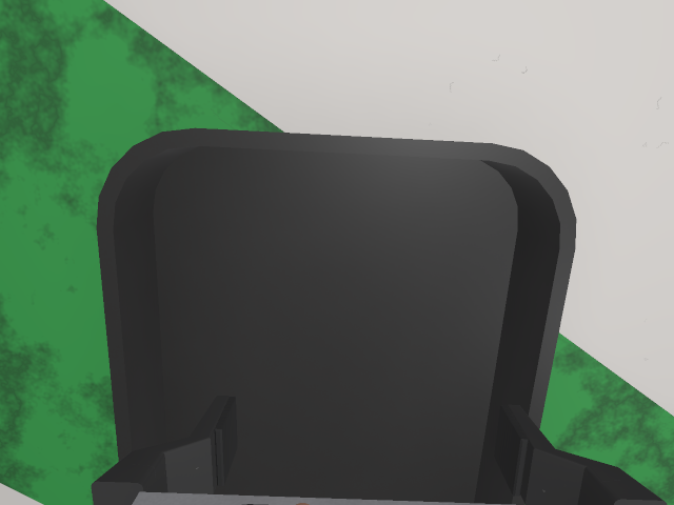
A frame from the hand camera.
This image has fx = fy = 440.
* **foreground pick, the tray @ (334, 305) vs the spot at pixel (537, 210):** the spot at pixel (537, 210)
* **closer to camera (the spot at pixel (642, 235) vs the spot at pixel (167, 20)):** the spot at pixel (167, 20)
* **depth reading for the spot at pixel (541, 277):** 149 millimeters
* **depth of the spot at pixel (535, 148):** 165 millimeters
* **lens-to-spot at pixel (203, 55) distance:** 155 millimeters
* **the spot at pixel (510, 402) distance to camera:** 170 millimeters
